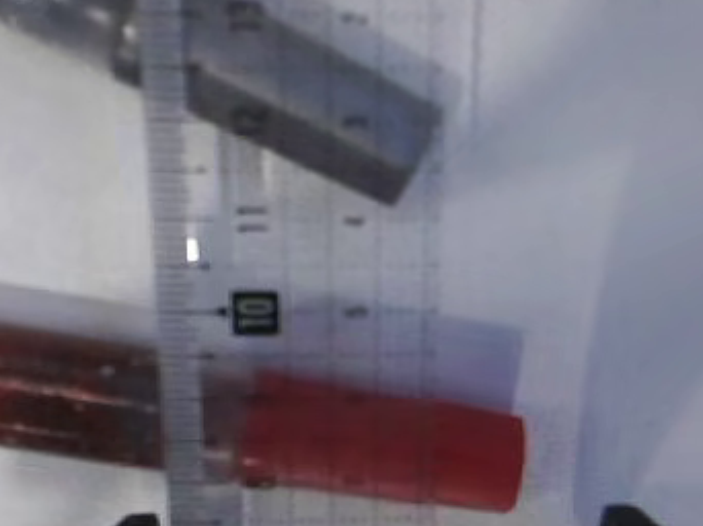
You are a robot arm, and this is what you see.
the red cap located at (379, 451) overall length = 3 centimeters
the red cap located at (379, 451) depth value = 12 centimeters
